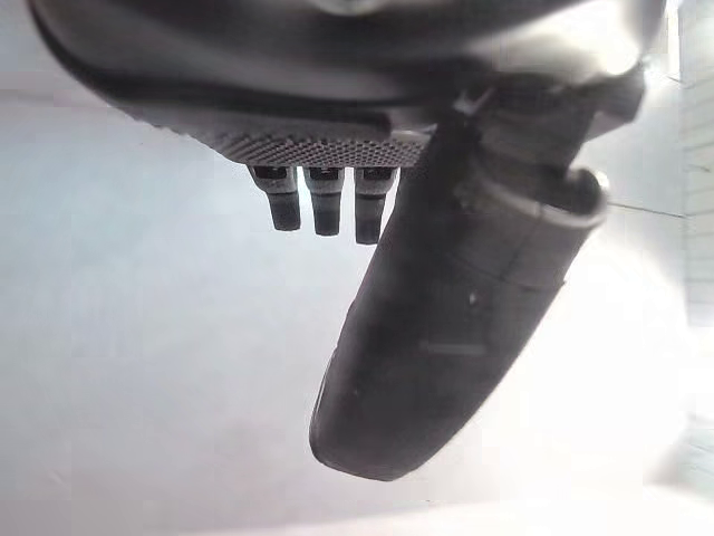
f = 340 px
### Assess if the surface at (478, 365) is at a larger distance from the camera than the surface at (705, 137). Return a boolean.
False

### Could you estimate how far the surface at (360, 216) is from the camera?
Close to 0.146 meters.

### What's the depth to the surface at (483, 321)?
It's roughly 0.052 meters from the lens.

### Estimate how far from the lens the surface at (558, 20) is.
Looks like 0.042 meters.

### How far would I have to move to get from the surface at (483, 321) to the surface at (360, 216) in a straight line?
My estimate is 0.102 meters.

